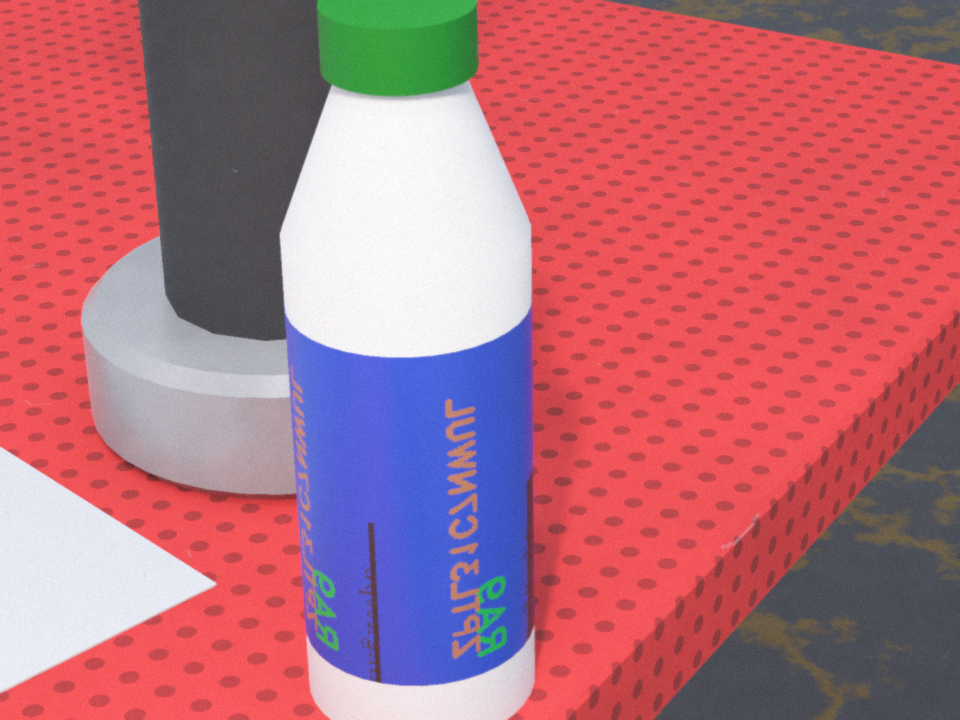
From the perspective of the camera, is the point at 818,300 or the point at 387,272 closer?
the point at 387,272

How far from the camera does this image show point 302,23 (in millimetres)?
523

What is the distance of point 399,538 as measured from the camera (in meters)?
0.449

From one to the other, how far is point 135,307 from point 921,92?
33.6 centimetres

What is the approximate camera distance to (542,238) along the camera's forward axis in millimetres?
694

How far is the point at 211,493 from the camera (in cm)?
56.2

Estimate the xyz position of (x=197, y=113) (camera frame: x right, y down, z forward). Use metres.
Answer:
(-0.067, -0.058, 0.536)

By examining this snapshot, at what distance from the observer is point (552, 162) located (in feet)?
2.448

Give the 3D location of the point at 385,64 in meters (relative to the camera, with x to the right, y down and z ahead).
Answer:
(-0.017, -0.054, 0.412)

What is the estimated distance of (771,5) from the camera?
134.57 inches

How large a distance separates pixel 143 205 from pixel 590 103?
16.7 cm

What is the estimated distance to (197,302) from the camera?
564mm

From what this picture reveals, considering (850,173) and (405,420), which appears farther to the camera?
(850,173)

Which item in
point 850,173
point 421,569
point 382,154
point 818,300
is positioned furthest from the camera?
point 850,173

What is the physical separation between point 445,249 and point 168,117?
0.145 meters

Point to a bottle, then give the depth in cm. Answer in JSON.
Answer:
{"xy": [411, 377], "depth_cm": 43.2}

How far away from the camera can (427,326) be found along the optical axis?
0.427 meters
